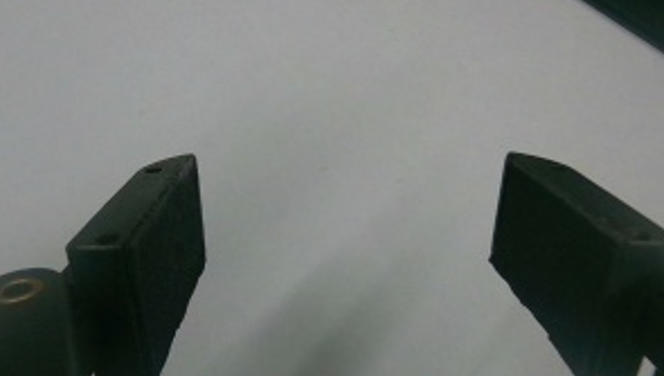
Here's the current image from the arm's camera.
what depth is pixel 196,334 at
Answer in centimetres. Seen from the camera, pixel 196,334 lies at a depth of 12.9 centimetres.
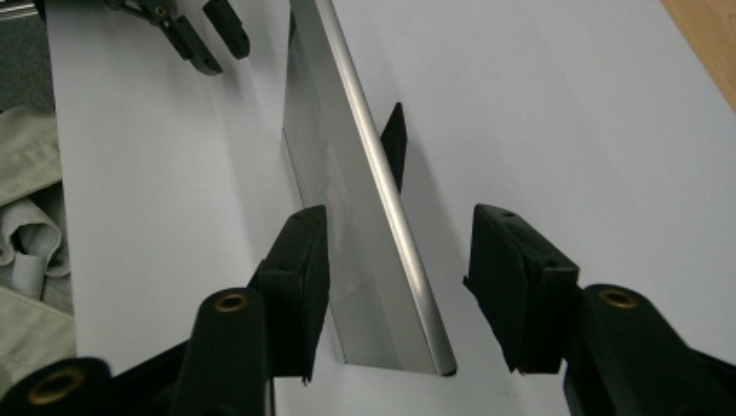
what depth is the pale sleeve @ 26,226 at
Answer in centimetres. Seen from the camera, the pale sleeve @ 26,226 lies at a depth of 29.8 centimetres.
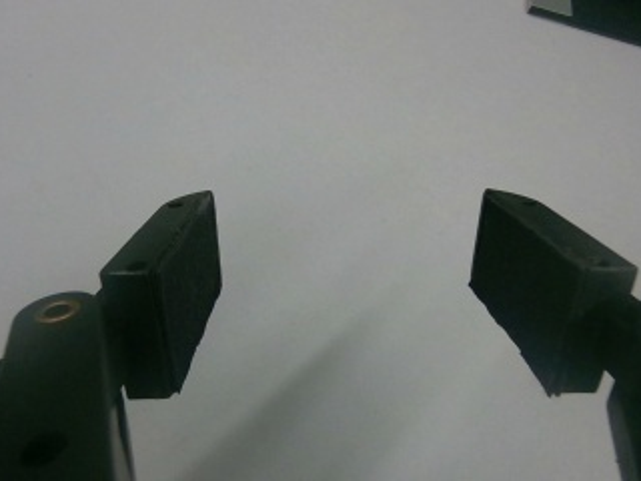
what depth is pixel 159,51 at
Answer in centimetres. Seen from the camera, pixel 159,51 lies at a depth of 23.2 centimetres.
